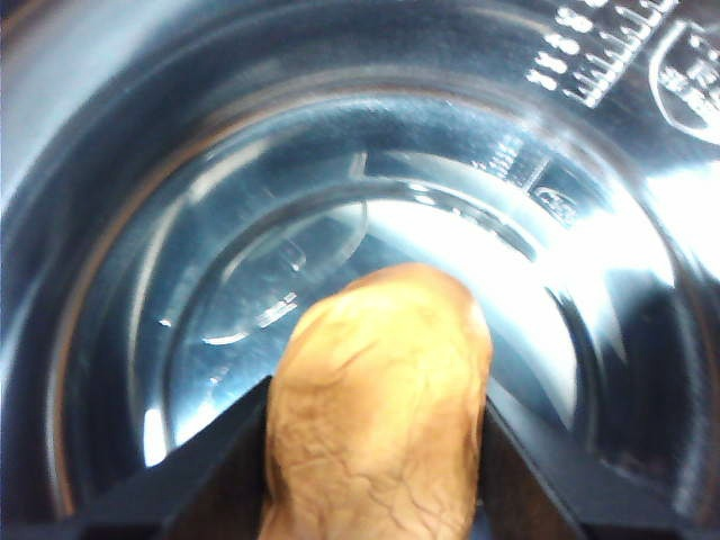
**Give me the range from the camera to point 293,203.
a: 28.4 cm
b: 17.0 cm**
b

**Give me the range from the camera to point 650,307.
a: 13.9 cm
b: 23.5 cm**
a

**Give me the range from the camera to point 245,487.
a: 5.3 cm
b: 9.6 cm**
b

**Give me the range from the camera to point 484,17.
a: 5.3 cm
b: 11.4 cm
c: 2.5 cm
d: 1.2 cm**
b

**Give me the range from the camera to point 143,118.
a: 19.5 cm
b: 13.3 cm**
b

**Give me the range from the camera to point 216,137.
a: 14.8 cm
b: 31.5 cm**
a

